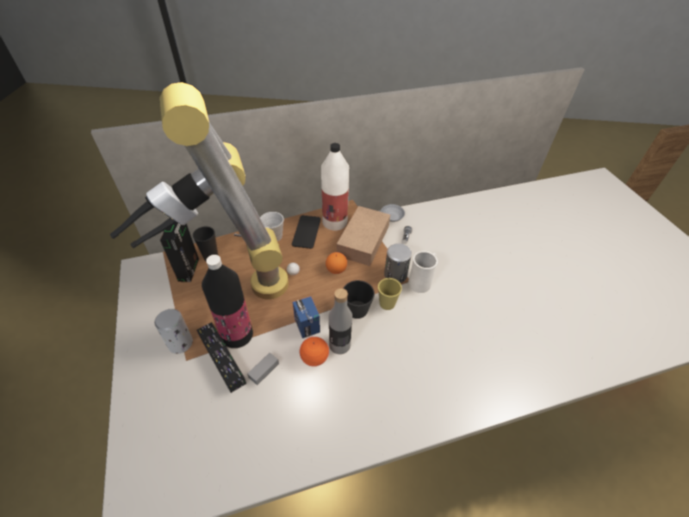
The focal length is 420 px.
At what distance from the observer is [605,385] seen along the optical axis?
108.0 centimetres

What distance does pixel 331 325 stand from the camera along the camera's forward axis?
1041mm

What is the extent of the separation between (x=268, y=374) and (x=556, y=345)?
795 millimetres

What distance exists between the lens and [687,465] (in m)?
1.70

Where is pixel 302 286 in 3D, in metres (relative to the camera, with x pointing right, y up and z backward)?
(-0.129, -0.086, -1.280)

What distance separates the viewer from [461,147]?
6.097 feet

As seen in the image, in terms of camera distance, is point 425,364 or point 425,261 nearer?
point 425,364

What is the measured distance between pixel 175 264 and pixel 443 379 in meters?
0.82

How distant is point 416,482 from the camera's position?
5.381ft

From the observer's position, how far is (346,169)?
4.240 ft

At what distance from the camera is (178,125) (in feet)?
2.59

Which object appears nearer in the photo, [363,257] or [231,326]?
[231,326]

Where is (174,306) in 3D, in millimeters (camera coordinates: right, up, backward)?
(-500, -140, -1221)

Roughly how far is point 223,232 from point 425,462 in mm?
1278

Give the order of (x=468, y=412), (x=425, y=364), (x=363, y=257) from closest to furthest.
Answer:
(x=468, y=412) → (x=425, y=364) → (x=363, y=257)

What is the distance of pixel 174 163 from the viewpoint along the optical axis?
150.6cm

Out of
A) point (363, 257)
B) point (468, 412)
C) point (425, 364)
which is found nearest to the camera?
point (468, 412)

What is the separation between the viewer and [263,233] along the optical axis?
1.09 meters

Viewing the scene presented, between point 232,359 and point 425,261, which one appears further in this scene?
point 425,261

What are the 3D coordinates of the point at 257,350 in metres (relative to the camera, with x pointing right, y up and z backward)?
(-0.235, -0.249, -1.130)

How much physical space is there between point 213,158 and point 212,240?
44.6cm

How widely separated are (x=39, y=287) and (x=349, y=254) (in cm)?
191.3

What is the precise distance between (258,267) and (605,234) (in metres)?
1.20
